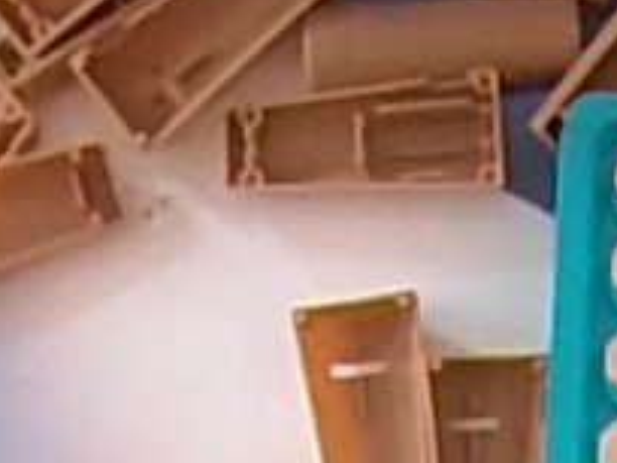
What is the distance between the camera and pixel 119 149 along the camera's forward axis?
31.3 centimetres

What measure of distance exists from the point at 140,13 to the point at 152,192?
1.26 inches

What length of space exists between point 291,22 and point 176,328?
0.057m

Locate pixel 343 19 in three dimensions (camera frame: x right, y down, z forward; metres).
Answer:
(0.006, -0.038, 0.308)

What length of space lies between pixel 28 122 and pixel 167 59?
0.088 feet

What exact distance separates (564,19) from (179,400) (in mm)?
96

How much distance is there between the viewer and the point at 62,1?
31.5 centimetres

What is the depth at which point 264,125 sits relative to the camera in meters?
0.308

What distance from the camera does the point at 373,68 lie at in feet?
1.004

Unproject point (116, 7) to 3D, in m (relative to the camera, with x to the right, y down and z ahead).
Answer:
(-0.034, -0.040, 0.312)

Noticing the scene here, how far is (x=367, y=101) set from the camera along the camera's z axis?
0.306m

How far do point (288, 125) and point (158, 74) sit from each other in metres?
0.026

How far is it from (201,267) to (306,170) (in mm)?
26

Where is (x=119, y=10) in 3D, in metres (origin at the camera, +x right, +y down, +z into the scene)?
(-0.033, -0.039, 0.311)

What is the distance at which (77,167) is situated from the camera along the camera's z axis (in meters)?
0.309

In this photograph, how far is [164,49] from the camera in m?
0.315

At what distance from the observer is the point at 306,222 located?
1.013 ft

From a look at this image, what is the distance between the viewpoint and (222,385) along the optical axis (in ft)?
1.001
